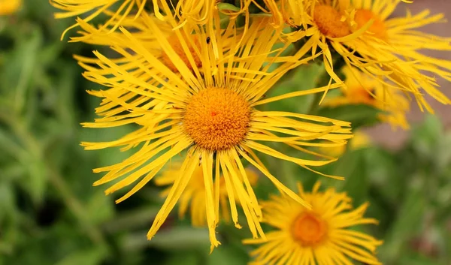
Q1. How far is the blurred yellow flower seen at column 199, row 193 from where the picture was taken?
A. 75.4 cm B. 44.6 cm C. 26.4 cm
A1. C

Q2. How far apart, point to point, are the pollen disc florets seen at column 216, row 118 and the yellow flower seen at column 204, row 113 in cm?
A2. 0.5 cm.

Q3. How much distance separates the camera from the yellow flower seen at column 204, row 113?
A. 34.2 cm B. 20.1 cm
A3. B

